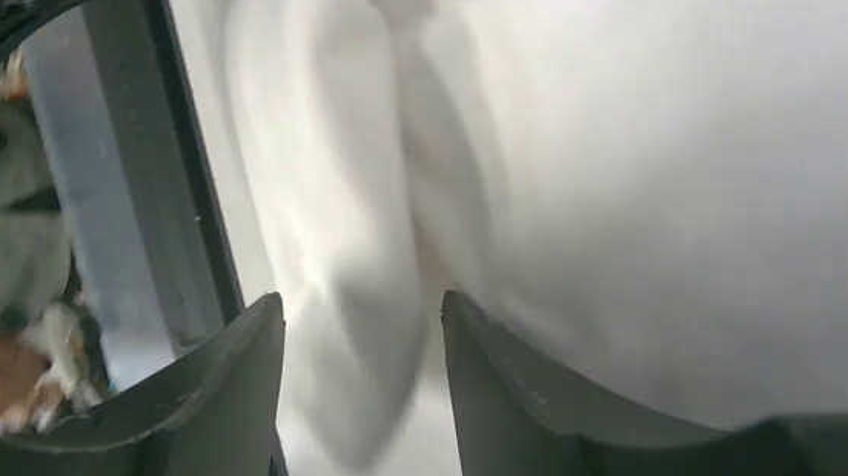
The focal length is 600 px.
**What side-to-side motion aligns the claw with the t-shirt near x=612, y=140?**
0.044 metres right.

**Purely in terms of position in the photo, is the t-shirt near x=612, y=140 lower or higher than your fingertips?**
Higher.

